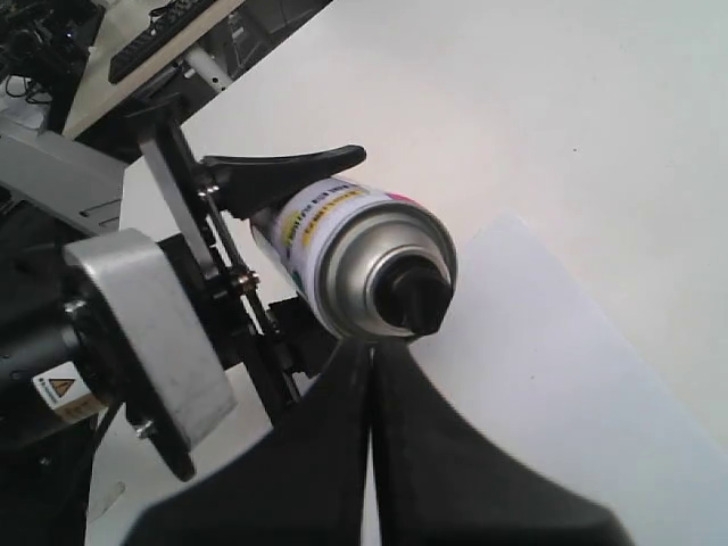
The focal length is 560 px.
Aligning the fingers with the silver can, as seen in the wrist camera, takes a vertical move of 1 cm up.
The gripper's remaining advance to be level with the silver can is 9 cm.
